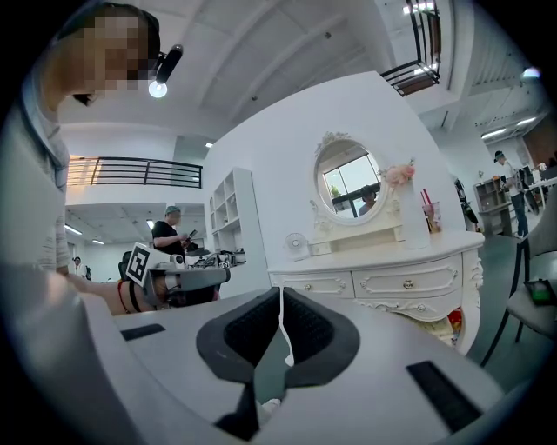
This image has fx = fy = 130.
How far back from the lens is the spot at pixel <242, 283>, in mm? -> Roughly 1244 millimetres from the viewpoint.
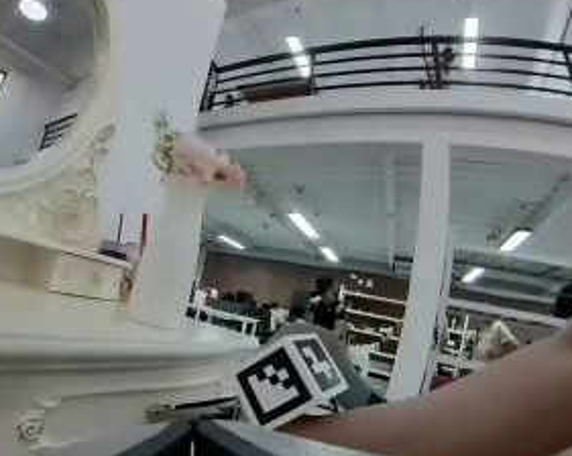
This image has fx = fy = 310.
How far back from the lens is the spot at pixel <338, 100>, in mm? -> Roughly 2994 millimetres from the viewpoint.
